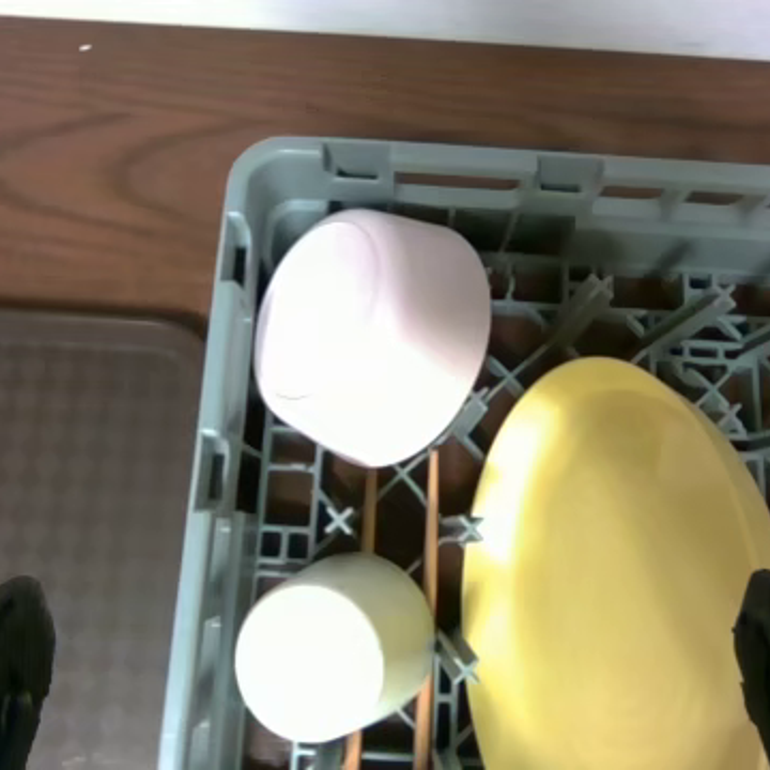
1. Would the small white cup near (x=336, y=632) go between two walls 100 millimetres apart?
Yes.
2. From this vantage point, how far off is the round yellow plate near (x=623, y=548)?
247 millimetres.
